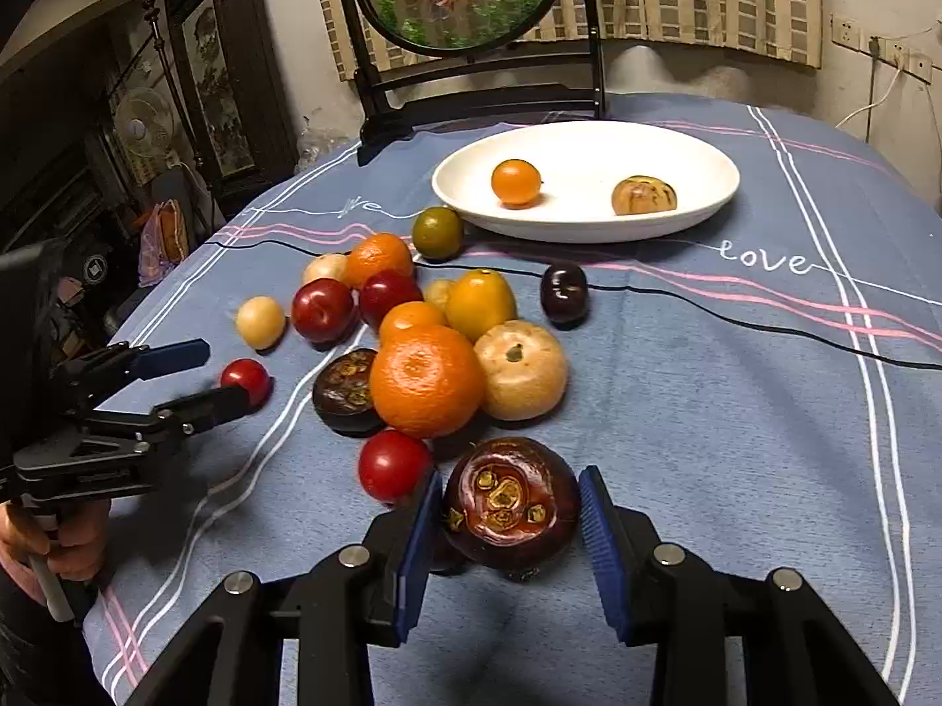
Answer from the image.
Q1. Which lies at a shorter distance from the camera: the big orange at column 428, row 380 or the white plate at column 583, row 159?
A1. big orange

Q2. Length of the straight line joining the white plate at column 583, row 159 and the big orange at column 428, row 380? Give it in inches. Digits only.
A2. 12.6

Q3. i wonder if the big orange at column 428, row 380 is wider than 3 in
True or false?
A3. false

